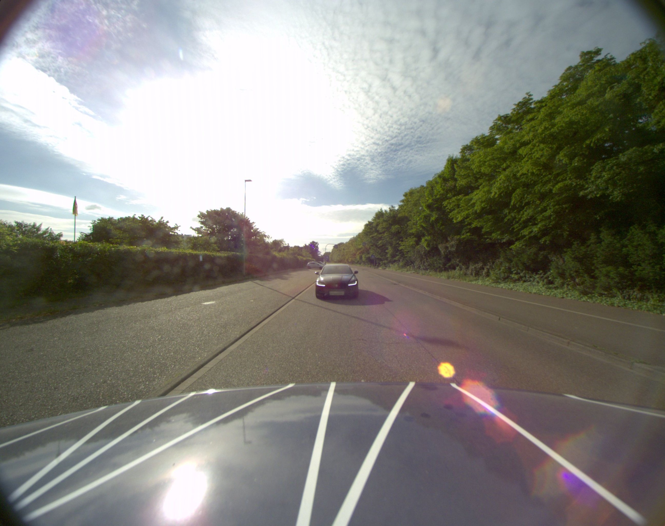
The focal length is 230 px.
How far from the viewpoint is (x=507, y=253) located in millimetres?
13900

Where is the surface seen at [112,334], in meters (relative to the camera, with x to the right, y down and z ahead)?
(-4.86, 1.50, 5.12)

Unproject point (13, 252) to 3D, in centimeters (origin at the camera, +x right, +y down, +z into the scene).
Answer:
(-895, -37, 653)

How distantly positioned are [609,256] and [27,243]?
19.9 metres

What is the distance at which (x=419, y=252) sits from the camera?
28.2m

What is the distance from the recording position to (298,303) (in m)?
9.63

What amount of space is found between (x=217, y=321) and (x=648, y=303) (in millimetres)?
12908

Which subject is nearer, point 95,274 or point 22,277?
point 22,277

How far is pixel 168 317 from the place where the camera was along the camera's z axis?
6720 mm

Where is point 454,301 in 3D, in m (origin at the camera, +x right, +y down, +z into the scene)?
(4.98, 1.50, 9.62)

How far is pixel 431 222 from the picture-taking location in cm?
2284

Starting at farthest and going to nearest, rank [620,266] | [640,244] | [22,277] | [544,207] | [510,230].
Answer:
[510,230] > [544,207] > [620,266] > [640,244] > [22,277]

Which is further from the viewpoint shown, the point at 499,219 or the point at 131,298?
the point at 499,219

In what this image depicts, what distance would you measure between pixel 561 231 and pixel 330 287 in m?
10.6

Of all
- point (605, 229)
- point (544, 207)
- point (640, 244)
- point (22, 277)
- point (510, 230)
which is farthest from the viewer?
point (510, 230)

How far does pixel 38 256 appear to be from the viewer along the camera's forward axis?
710cm

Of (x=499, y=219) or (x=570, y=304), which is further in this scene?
(x=499, y=219)

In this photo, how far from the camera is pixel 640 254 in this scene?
7.36 metres

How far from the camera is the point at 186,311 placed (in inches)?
300

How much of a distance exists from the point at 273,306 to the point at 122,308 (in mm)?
4817

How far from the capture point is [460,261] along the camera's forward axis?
19774 millimetres

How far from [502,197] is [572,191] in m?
3.61

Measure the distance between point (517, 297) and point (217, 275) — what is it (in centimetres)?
1819
